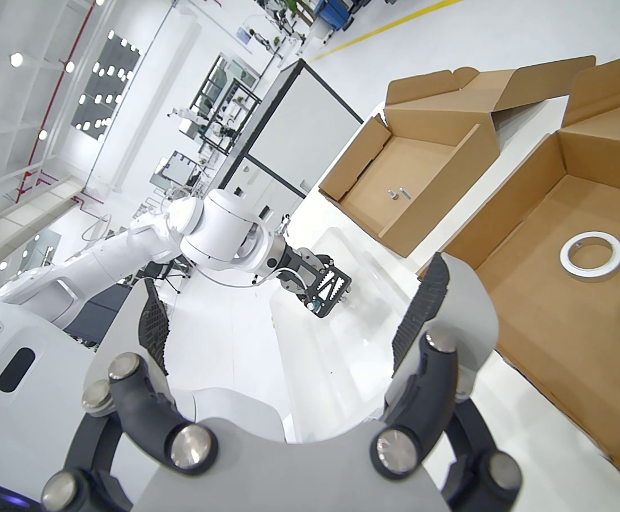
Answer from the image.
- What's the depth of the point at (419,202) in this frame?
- From the lens, the point at (419,202) is about 41.0 cm away.
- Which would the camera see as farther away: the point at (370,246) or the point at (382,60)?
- Between the point at (370,246) and the point at (382,60), the more distant from the lens is the point at (382,60).
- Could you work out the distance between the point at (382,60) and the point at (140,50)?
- The point at (140,50) lies at a distance from the point at (382,60) of about 426.6 cm.
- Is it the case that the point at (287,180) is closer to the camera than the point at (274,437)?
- Nope
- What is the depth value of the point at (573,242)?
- The distance between the lens and the point at (573,242) is 26.8 cm.
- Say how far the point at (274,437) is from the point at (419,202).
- The distance from the point at (274,437) to the point at (419,202) is 48.8 cm.
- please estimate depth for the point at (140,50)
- From where the picture was taken, the point at (140,50) is about 442.4 cm away.
